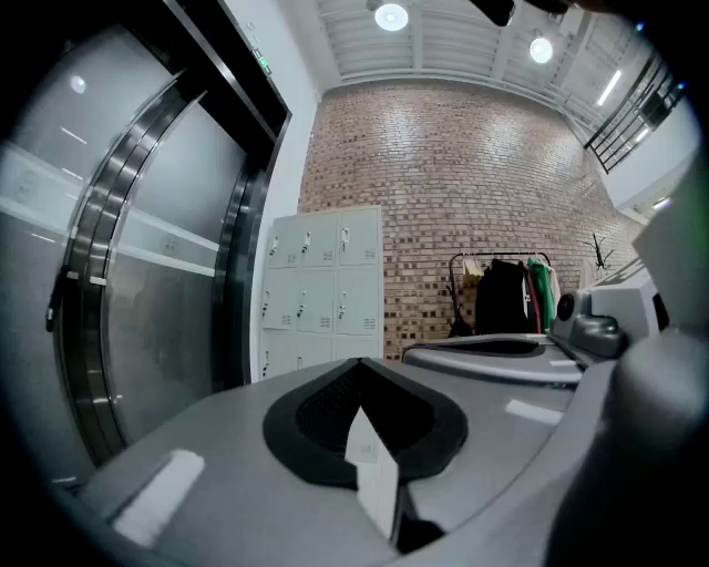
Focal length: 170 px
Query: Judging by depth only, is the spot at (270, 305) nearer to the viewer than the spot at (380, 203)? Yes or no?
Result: yes
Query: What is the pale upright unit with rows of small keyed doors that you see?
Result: A set of lockers
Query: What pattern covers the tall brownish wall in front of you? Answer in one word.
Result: Brick
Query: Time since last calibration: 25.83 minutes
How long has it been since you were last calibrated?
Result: It has been 25.83 minutes since my last calibration.
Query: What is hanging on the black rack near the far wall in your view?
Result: Several clothes
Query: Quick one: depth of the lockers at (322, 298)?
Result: 1.092 meters
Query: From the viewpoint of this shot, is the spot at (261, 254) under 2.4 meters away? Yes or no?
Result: yes
